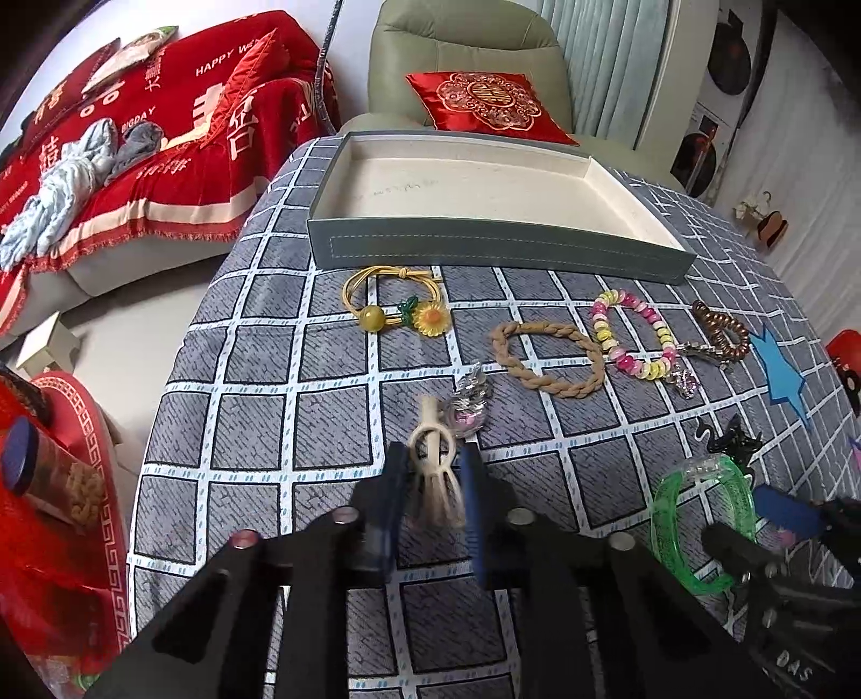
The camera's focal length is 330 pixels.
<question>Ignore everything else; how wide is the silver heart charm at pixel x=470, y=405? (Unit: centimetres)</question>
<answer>1.9 centimetres.</answer>
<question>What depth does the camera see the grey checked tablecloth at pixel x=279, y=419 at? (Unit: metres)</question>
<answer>0.135 metres.</answer>
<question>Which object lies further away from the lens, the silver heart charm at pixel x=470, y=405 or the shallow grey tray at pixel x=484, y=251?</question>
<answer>The shallow grey tray.</answer>
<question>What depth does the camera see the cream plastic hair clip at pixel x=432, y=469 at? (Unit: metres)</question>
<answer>0.126 metres.</answer>
